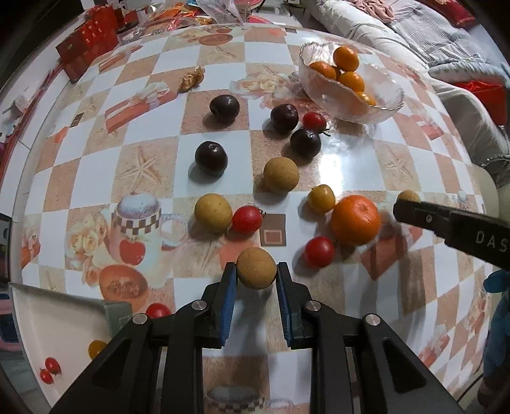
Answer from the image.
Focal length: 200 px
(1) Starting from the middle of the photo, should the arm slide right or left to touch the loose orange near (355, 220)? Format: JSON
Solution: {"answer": "right"}
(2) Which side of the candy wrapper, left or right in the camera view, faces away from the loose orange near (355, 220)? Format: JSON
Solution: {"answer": "left"}
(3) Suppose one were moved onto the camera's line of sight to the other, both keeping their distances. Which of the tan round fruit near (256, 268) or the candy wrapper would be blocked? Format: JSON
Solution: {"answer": "the candy wrapper"}
